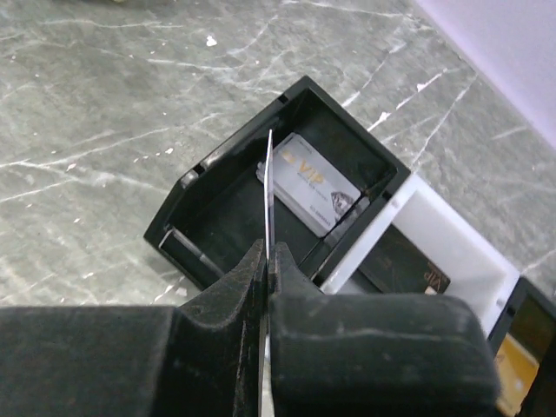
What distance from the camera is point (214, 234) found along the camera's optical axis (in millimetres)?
304

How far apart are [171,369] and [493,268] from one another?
1.011 feet

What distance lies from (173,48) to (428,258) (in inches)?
13.10

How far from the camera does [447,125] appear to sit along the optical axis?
40.7 cm

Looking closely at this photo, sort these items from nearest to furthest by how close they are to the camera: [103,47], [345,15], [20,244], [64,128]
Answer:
[20,244] < [64,128] < [103,47] < [345,15]

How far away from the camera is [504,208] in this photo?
39.2 centimetres

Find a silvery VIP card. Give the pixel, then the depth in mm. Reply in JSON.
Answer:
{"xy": [308, 182], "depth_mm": 322}

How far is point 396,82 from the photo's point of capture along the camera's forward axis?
408 mm

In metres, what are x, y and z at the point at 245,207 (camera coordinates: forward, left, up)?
(0.317, 0.036, -0.001)

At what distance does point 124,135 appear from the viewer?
12.27 inches

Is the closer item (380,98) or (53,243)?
(53,243)

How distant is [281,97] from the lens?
0.270 metres

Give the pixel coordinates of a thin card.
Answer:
[270, 182]

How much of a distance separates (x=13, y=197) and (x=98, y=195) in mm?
64

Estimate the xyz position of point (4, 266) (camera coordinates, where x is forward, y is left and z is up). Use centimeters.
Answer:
(26.0, 21.5, -4.6)

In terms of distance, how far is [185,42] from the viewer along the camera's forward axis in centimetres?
35.6

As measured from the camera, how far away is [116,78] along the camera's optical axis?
0.326m

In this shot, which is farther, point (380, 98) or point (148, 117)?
point (380, 98)

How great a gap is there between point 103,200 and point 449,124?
1.259ft
